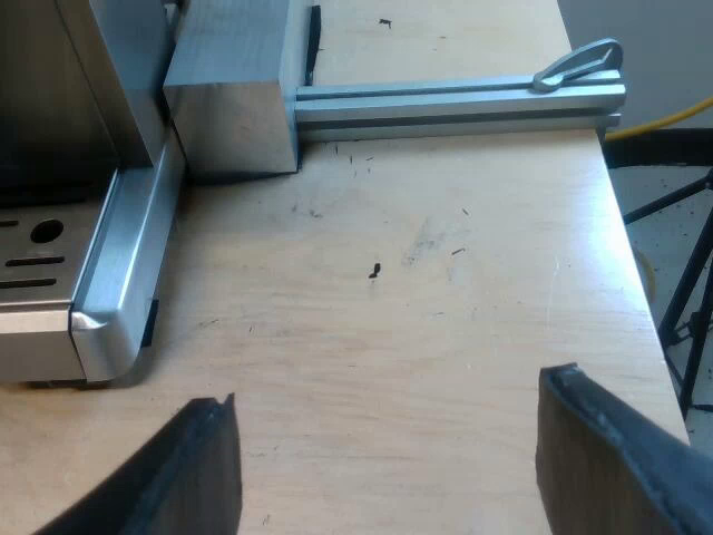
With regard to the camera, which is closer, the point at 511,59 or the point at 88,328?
the point at 88,328

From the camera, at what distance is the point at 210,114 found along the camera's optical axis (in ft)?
1.496

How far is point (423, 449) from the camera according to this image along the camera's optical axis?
0.356m

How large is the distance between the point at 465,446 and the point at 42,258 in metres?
0.253

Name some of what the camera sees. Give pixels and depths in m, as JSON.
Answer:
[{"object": "worktop", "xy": [422, 279], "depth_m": 0.429}]

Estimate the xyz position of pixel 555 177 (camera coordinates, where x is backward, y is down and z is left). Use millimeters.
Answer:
(-479, -71, -132)

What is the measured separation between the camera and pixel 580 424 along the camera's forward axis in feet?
0.323

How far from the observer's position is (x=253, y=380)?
38.9 centimetres

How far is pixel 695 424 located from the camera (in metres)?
1.159

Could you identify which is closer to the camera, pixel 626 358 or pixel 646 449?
pixel 646 449

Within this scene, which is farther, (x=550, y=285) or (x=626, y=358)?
(x=550, y=285)

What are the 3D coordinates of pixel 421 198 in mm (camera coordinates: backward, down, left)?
(-475, -56, -38)

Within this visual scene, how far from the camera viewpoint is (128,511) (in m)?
0.079

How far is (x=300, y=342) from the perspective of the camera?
40.4 cm

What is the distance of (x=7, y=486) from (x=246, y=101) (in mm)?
267

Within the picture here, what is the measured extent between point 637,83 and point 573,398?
56.65 inches

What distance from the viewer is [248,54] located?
0.461m

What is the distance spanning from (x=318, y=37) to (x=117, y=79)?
25.7 centimetres
